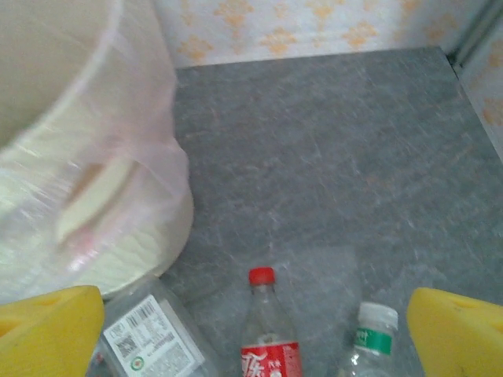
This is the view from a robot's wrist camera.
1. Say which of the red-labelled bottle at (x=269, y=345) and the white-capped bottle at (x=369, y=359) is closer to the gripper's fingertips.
red-labelled bottle
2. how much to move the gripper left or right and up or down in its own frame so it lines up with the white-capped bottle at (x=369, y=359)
right 0.120 m, down 0.231 m
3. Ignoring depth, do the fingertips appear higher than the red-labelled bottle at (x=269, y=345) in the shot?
yes
